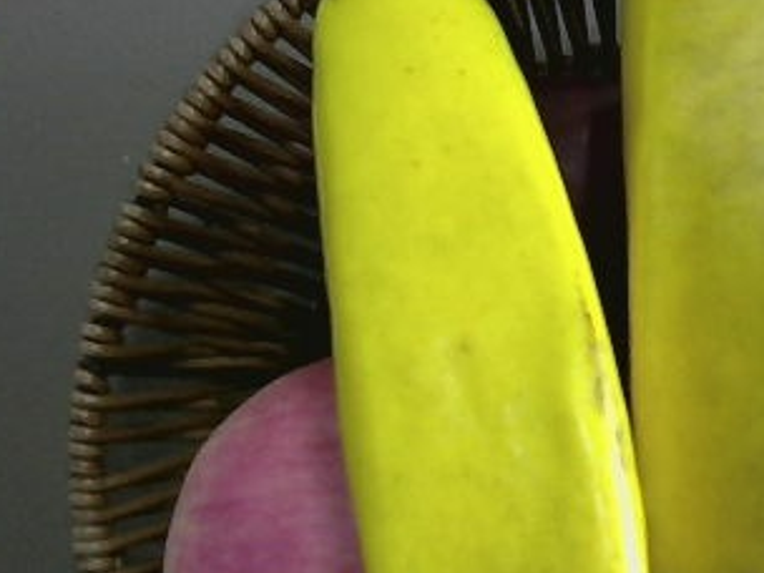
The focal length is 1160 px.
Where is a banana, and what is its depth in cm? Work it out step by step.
Position in the image: (418, 320)
Endpoints: (340, 386), (610, 342)
Span in the image = √((610 - 340)² + (386 - 342)²) = 274 px
Real span ≈ 3.7 cm
Distance = focal length · real span / span in the image = 1160 · 3.7 / 274 = 15.7 cm
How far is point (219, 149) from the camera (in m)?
0.241
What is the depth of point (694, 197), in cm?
16.2
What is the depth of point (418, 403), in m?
0.150
